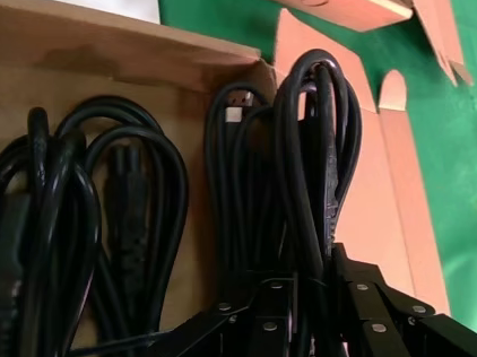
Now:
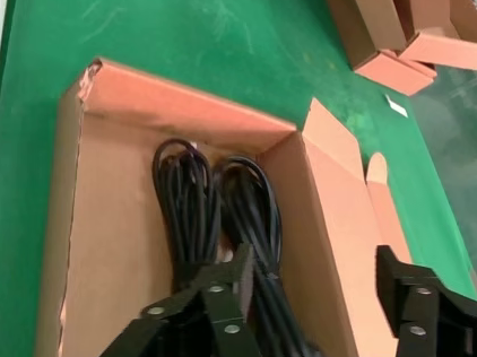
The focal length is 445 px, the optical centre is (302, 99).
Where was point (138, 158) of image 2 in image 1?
out of view
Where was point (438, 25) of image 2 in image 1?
out of view
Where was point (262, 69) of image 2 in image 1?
out of view
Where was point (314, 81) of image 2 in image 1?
out of view
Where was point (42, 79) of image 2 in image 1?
out of view
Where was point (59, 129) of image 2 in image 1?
out of view
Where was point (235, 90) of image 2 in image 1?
out of view
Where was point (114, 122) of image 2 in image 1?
out of view
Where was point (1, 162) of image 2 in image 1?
out of view
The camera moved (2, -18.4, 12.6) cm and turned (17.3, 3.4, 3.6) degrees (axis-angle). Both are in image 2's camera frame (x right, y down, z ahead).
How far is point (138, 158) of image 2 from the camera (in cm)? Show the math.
In image 1: out of view, so can't triangulate
Depth: about 30.1 cm
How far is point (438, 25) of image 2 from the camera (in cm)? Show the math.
In image 1: out of view, so can't triangulate
Depth: about 56.2 cm
